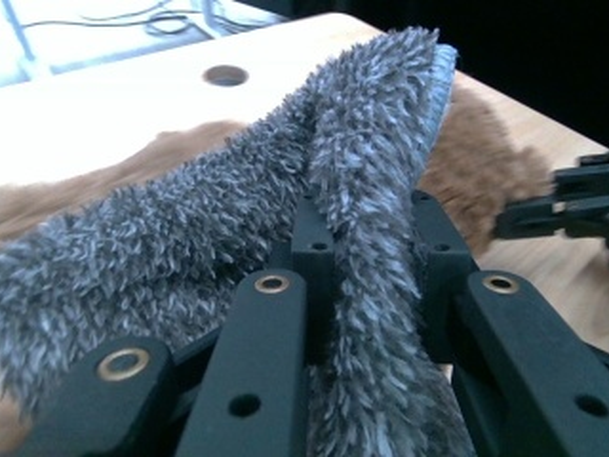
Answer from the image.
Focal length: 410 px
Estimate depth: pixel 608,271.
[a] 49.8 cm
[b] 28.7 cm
[b] 28.7 cm
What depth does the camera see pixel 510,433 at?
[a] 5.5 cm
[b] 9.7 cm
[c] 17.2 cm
[a] 5.5 cm
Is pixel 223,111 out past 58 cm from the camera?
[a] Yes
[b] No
[b] No
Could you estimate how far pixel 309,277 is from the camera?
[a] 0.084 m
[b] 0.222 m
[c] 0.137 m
[a] 0.084 m
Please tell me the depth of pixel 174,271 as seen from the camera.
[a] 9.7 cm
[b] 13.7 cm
[b] 13.7 cm
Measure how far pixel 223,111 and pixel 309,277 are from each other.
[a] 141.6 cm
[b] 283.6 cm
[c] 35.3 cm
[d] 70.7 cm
[c] 35.3 cm
